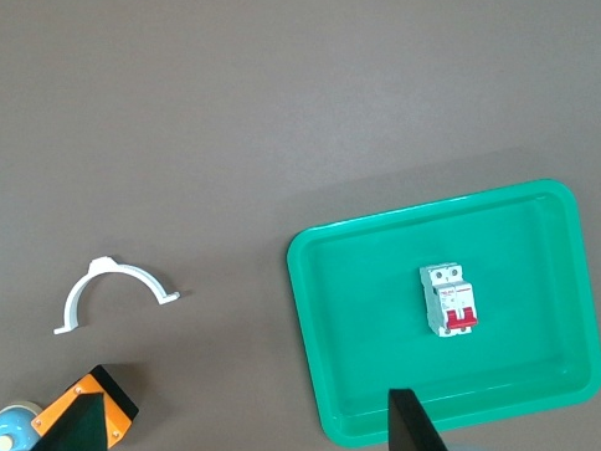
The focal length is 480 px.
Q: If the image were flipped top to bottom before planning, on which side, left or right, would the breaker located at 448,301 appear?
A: Right.
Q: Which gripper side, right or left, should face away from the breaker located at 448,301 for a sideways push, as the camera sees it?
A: Left.
